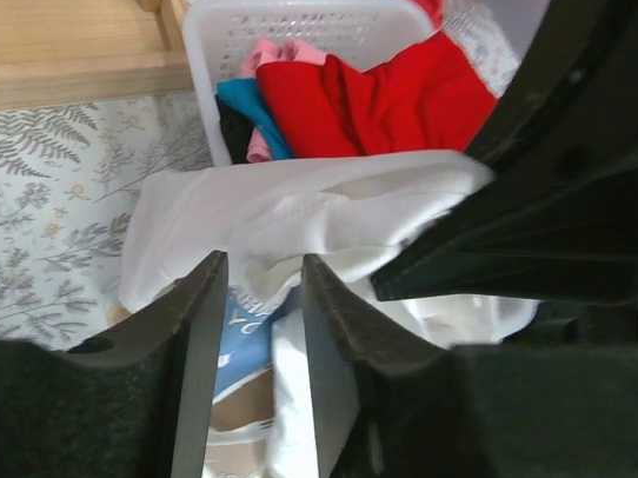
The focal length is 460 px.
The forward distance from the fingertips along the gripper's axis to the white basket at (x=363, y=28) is 37.0 centimetres.
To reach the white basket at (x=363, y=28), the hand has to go right.
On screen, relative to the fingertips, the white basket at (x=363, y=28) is higher.
